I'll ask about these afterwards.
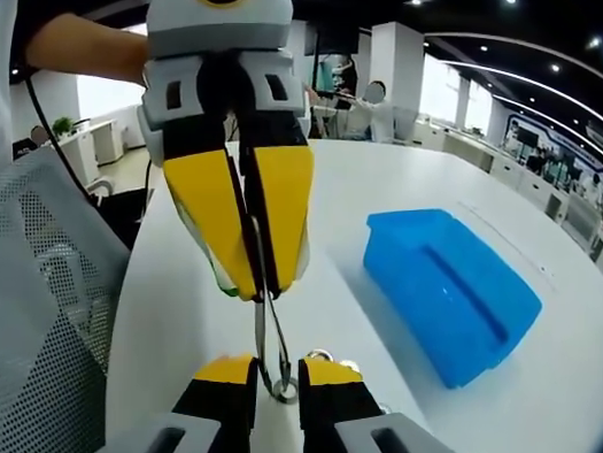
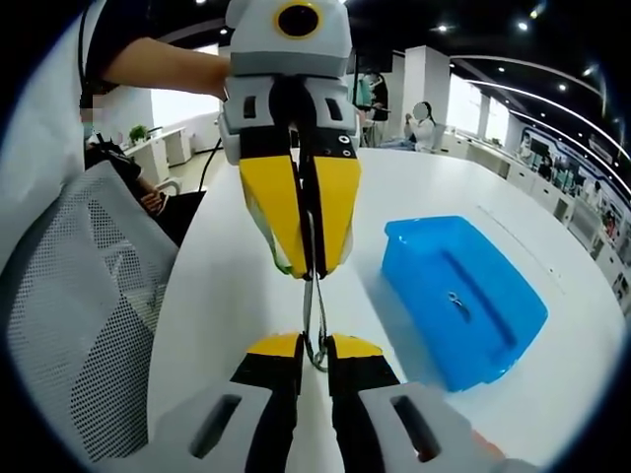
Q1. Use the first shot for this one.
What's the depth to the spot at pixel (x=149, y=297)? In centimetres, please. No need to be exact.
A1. 17 cm.

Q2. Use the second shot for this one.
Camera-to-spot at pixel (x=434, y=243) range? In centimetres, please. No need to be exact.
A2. 22 cm.

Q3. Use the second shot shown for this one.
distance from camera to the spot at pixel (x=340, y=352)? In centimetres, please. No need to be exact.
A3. 8 cm.

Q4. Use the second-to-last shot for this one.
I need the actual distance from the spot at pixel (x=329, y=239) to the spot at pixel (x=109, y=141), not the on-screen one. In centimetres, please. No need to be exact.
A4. 413 cm.

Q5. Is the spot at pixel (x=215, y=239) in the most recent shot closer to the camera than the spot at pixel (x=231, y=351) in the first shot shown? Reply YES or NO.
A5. NO.

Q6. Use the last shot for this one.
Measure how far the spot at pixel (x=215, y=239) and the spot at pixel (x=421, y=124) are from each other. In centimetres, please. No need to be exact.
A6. 247 cm.

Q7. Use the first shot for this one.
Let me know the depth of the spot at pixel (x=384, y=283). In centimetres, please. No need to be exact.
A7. 21 cm.

